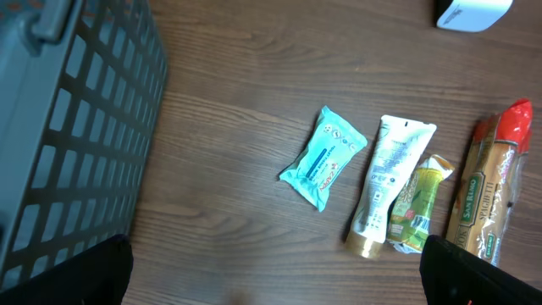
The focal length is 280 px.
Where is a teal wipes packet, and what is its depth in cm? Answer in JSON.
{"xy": [337, 142], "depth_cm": 39.3}
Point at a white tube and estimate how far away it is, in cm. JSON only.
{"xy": [405, 135], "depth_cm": 40.4}
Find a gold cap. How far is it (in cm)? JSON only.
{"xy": [362, 246], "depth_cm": 36.5}
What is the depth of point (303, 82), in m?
0.434
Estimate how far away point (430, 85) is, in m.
0.449
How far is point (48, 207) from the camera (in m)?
0.176
